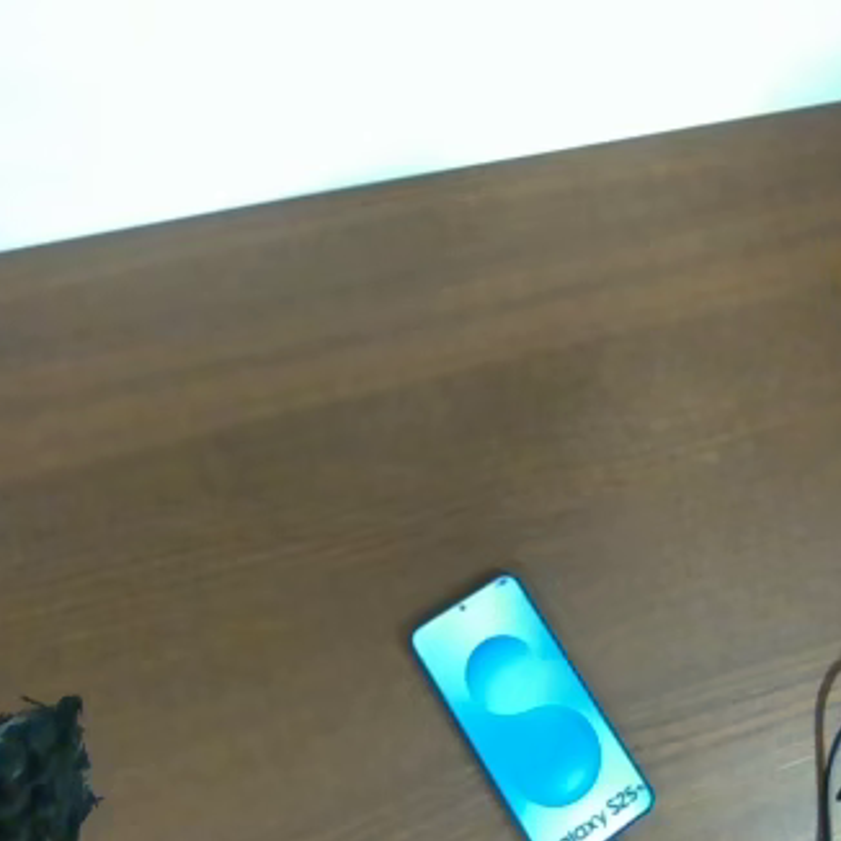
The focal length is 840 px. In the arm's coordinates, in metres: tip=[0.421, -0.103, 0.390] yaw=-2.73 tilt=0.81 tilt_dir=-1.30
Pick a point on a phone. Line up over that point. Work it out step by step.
Phone: pixel (568, 777)
Where the gripper would land: (377, 760)
Offset right in the image ≈ 0.107 m
Offset up in the image ≈ -0.007 m
Image right, in the arm's axes = (cos(yaw), sin(yaw)) = (cos(-2.73), sin(-2.73)) = (-0.916, -0.400)
Image up, in the arm's axes = (-sin(yaw), cos(yaw)) = (0.400, -0.916)
Move = offset right · image right + offset up · image up = 0.107 · (-0.916, -0.400) + (-0.007) · (0.400, -0.916) = (-0.101, -0.036) m
New position = tip + move = (0.421, -0.103) + (-0.101, -0.036) = (0.320, -0.139) m
Distance to move = √((-0.101)² + (-0.036)²) = 0.107 m
Lined up already (within 0.02 m)? 0.107 ≥ 0.02, so no
